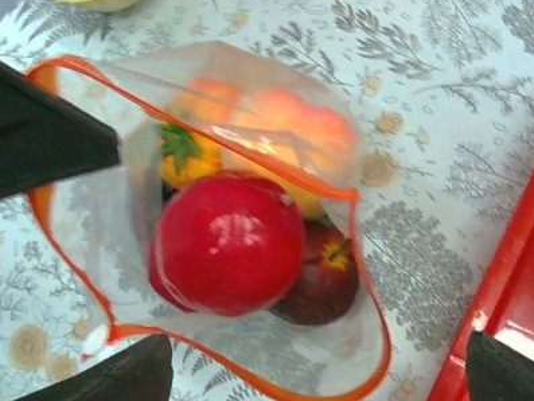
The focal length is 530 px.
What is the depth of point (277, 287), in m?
0.252
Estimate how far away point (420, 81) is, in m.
0.412
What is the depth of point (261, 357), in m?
0.404
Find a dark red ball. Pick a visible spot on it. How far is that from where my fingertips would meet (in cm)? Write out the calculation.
Where the fingertips would meet: pixel (318, 347), depth ≈ 14.9 cm
Dark red ball: pixel (326, 291), depth ≈ 30.1 cm
Ahead = object depth − fingertip depth = 30.1 − 14.9 = 15.2 cm
Right of the fingertips ≈ 0.3 cm
Down from the fingertips ≈ -1.2 cm
Straight-line distance = √(ahead² + right² + down²) = √(15.2² + 0.3² + (-1.2)²) = 15.3 cm
